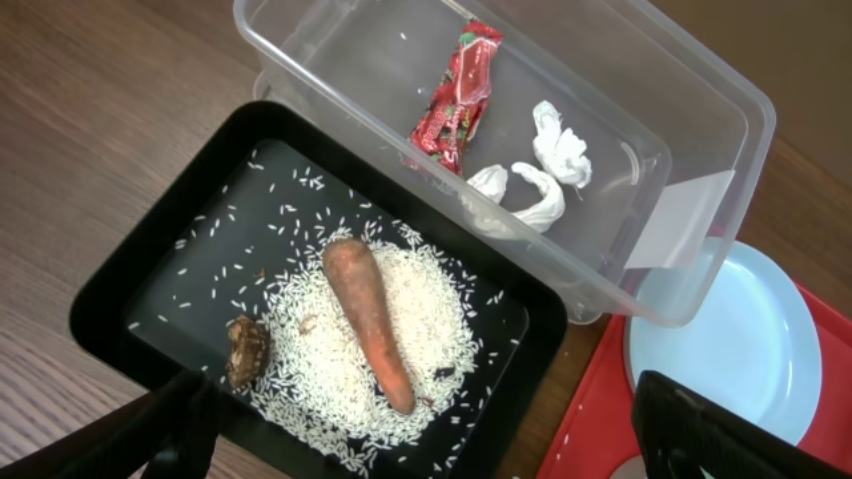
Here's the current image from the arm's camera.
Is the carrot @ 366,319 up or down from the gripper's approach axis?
down
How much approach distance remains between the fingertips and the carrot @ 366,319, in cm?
about 16.4 cm
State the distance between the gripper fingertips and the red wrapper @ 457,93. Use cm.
about 28.5 cm
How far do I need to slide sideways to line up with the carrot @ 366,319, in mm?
left by 39 mm
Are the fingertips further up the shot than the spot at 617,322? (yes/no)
no
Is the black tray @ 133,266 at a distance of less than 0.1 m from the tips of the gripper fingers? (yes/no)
no
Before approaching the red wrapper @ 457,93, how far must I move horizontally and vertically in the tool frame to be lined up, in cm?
right by 2.4 cm; up by 2.7 cm
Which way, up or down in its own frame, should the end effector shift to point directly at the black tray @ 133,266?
down
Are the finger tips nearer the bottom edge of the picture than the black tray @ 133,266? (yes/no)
yes
